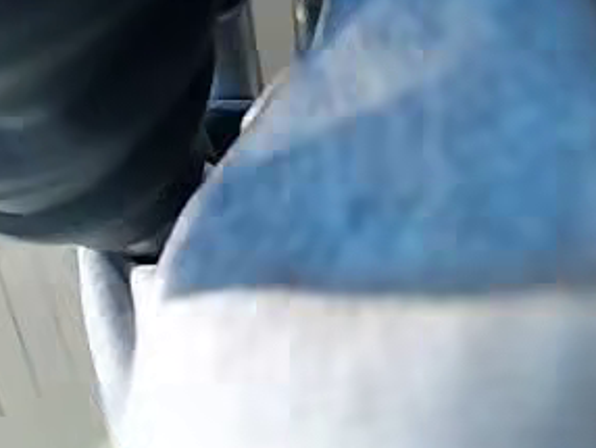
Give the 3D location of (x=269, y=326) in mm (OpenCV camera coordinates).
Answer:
(-3, 10, 62)

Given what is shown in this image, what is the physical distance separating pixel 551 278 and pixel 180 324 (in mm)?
36

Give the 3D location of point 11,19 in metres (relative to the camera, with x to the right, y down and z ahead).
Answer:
(-0.024, -0.017, 0.053)

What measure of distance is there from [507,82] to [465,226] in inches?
0.54

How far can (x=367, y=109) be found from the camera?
0.210 feet

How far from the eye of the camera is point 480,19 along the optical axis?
61mm

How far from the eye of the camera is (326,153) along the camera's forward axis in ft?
0.210

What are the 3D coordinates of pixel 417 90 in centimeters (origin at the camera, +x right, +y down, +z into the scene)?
(1.1, -1.3, 6.2)

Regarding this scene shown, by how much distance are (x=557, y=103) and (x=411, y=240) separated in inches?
0.67

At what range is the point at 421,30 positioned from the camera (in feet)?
0.208

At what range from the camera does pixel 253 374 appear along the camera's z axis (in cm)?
6.2

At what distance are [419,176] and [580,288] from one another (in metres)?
0.016

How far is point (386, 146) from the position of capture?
6.1 cm

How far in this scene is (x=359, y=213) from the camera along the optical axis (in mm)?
61

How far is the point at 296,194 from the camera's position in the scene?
0.064m

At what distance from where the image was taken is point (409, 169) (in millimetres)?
60
